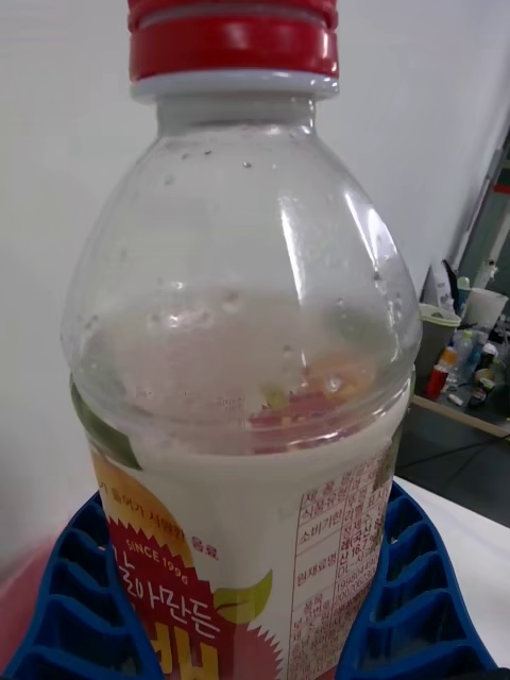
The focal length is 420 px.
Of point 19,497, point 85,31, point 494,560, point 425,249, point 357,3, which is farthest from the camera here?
point 425,249

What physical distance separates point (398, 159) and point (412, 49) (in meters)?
0.16

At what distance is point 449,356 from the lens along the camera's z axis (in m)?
1.39

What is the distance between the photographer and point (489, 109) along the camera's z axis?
1.15m

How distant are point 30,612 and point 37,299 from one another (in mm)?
196

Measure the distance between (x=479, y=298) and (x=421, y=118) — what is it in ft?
3.18

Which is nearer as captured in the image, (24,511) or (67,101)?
(67,101)

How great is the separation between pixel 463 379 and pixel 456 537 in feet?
2.98

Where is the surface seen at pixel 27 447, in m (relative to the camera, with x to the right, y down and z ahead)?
(-0.132, 0.061, 0.241)

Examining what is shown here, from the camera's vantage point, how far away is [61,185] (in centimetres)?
20.3

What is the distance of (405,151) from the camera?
2.288 ft

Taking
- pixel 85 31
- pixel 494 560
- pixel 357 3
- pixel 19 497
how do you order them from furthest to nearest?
pixel 494 560
pixel 357 3
pixel 19 497
pixel 85 31

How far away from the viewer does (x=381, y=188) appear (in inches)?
26.24

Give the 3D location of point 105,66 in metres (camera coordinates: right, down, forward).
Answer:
(-0.072, -0.135, 0.202)

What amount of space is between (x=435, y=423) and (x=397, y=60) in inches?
83.95

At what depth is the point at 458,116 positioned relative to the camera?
0.90 metres

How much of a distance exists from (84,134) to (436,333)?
1360 millimetres

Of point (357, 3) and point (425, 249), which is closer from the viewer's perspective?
point (357, 3)

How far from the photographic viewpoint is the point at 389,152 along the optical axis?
0.64 meters

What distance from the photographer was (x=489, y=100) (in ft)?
3.62

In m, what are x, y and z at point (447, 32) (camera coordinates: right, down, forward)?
(0.309, -0.492, 0.657)

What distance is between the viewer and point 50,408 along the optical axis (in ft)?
0.81

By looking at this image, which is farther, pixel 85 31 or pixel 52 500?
pixel 52 500
